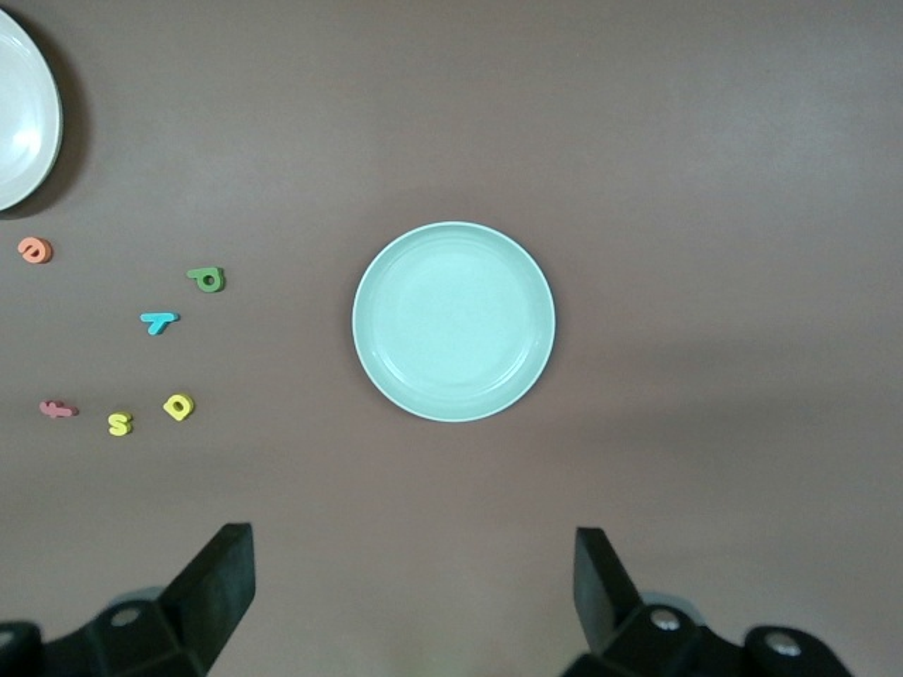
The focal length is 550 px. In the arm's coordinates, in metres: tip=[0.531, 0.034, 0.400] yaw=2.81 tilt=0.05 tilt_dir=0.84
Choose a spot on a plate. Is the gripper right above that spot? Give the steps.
Plate: pixel (453, 318)
Going straight down, the gripper lands at: (448, 336)
Offset right in the picture ~ 0.005 m
Offset up in the picture ~ 0.019 m
Picture right, in the arm's axes = (cos(yaw), sin(yaw)) = (cos(2.81), sin(2.81)) = (-0.946, 0.326)
Picture up, in the arm's axes = (-sin(yaw), cos(yaw)) = (-0.326, -0.946)
Move = offset right * picture right + offset up * picture up = 0.005 * (-0.946, 0.326) + 0.019 * (-0.326, -0.946) = (-0.011, -0.016) m
Target = tip + move = (0.531, 0.034) + (-0.011, -0.016) = (0.520, 0.018) m
Distance to move = sqrt((-0.011)**2 + (-0.016)**2) = 0.019 m
Lined up (within 0.02 m)? 0.019 < 0.02, so yes
